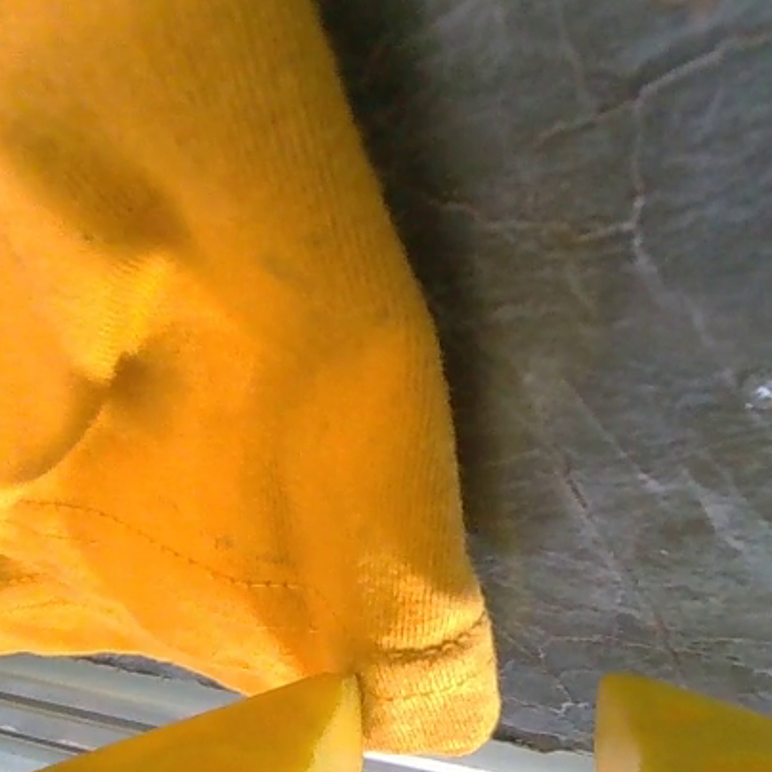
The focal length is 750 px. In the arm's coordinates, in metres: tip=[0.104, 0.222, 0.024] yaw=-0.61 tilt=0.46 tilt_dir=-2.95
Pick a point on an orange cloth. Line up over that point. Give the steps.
Orange cloth: at (157, 434)
Spot straight below the gripper: (480, 708)
Gap right in the picture: about -0.040 m
Gap up in the picture: about 0.032 m
Picture right, in the arm's axes = (cos(yaw), sin(yaw)) = (cos(-0.61), sin(-0.61)) = (0.820, -0.573)
Picture up, in the arm's axes = (-sin(yaw), cos(yaw)) = (0.573, 0.820)
Move = gap right * picture right + gap up * picture up = -0.040 * (0.820, -0.573) + 0.032 * (0.573, 0.820) = (-0.014, 0.049) m
Goal = tip + move = (0.104, 0.222) + (-0.014, 0.049) = (0.090, 0.271) m
Length of the move = sqrt((-0.014)^2 + 0.049^2) = 0.051 m
Lined up to begin with (within 0.02 m)? 0.051 >= 0.02, so no
